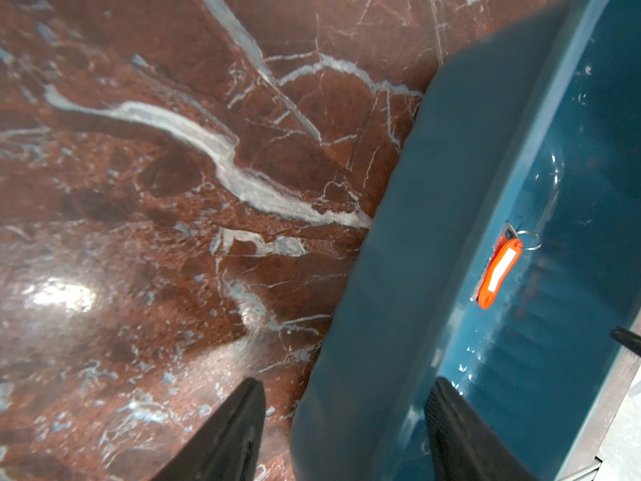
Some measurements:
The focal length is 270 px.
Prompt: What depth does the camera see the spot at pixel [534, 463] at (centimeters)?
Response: Approx. 15.0 cm

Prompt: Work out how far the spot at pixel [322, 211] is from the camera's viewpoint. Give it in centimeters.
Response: Approx. 11.6 cm

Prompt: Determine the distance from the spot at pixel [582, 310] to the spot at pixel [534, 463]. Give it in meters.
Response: Approx. 0.091 m

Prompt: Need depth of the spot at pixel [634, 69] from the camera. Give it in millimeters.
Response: Approx. 115 mm

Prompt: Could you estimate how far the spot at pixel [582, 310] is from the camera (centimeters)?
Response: Approx. 15.6 cm

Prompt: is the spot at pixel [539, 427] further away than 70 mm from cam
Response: Yes

